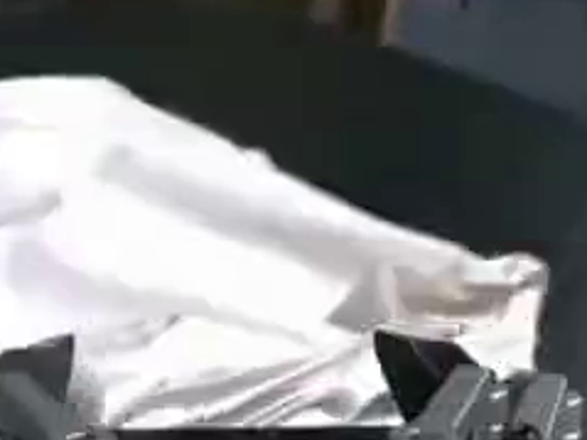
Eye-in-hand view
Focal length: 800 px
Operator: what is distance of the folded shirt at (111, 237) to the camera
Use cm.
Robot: ~32.0 centimeters
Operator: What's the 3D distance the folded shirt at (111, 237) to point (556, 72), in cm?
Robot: ~368.6 centimeters
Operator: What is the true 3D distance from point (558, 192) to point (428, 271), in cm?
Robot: ~19.7 centimeters
